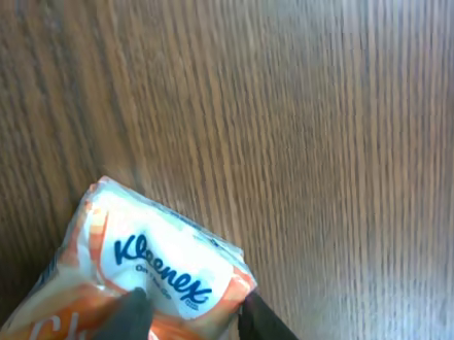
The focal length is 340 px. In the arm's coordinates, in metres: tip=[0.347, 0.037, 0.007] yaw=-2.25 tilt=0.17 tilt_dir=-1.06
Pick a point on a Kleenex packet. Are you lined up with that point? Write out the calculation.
Kleenex packet: pixel (160, 270)
Where the gripper would land: (191, 306)
Offset right in the picture ≈ -0.008 m
Offset up in the picture ≈ 0.015 m
Picture right, in the arm's axes = (cos(yaw), sin(yaw)) = (cos(-2.25), sin(-2.25)) = (-0.628, -0.778)
Picture up, in the arm's axes = (-sin(yaw), cos(yaw)) = (0.778, -0.628)
Move = offset right × picture right + offset up × picture up = -0.008 × (-0.628, -0.778) + 0.015 × (0.778, -0.628) = (0.017, -0.003) m
New position = tip + move = (0.347, 0.037) + (0.017, -0.003) = (0.364, 0.034) m
Length of the move = √(0.017² + (-0.003)²) = 0.017 m
Lined up (within 0.02 m)? 0.017 < 0.02, so yes
